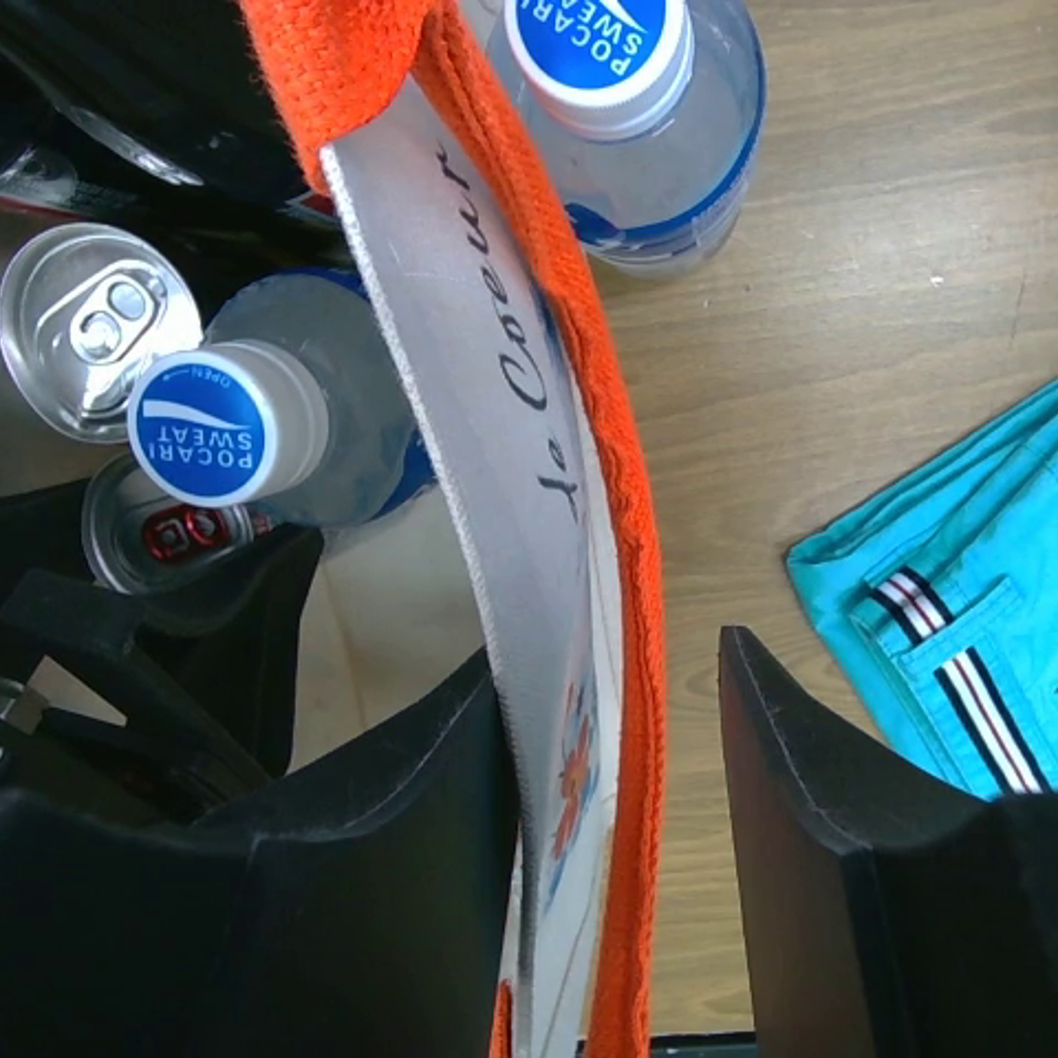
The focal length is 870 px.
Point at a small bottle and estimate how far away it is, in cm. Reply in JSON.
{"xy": [283, 417], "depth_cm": 15.9}
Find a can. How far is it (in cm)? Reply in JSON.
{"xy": [91, 307], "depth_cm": 21.3}
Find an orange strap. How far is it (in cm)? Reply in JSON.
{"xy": [336, 56], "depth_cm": 9.6}
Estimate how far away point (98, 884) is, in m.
0.04
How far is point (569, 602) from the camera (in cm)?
14.1
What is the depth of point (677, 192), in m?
0.18
